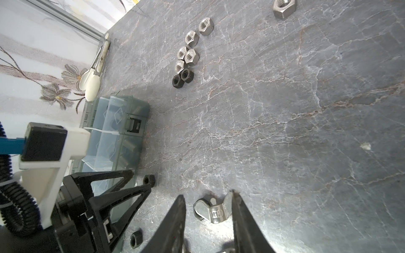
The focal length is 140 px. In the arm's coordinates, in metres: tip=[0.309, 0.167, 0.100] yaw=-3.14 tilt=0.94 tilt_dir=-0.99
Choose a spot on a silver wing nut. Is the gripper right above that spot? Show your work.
Silver wing nut: pixel (211, 210)
Spot straight below the gripper: (253, 186)
Error right in the picture ≈ -0.047 m
Error up in the picture ≈ -0.027 m
Picture right, in the arm's axes = (cos(yaw), sin(yaw)) = (cos(-3.14), sin(-3.14)) = (-1.000, -0.002)
Picture up, in the arm's axes = (-sin(yaw), cos(yaw)) = (0.002, -1.000)
Move = error right * picture right + error up * picture up = -0.047 * (-1.000, -0.002) + (-0.027) * (0.002, -1.000) = (0.047, 0.027) m
New position = tip + move = (0.309, 0.167) + (0.047, 0.027) = (0.356, 0.194) m
Distance to move = sqrt(0.047^2 + 0.027^2) = 0.054 m
Lined up (within 0.02 m)? 0.054 >= 0.02, so no
